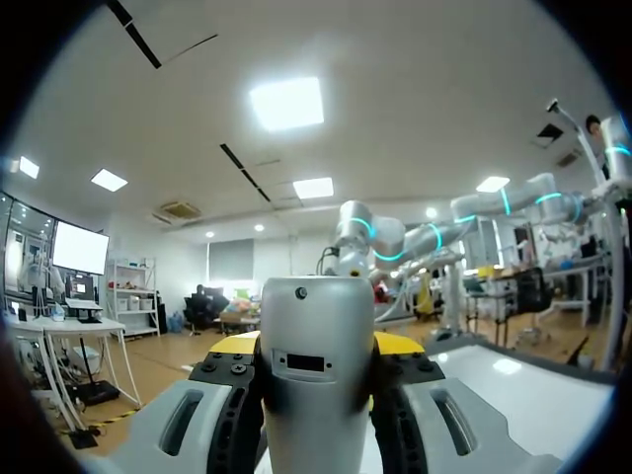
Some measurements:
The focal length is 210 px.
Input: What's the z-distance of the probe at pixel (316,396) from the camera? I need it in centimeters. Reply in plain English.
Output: The distance between the lens and the probe at pixel (316,396) is 6.9 cm.
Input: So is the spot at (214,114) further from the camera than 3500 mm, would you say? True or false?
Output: False
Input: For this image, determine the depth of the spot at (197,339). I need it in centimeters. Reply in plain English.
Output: Along the camera's viewing axis, the spot at (197,339) is 345.4 cm out.
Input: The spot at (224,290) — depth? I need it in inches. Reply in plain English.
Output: Relative to the camera, the spot at (224,290) sits at a depth of 194.1 in.
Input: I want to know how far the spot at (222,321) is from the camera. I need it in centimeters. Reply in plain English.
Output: The range from the camera to the spot at (222,321) is 187.0 cm.
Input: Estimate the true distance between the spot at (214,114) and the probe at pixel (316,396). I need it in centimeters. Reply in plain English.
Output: The real-world distance between the spot at (214,114) and the probe at pixel (316,396) is approximately 223.3 cm.
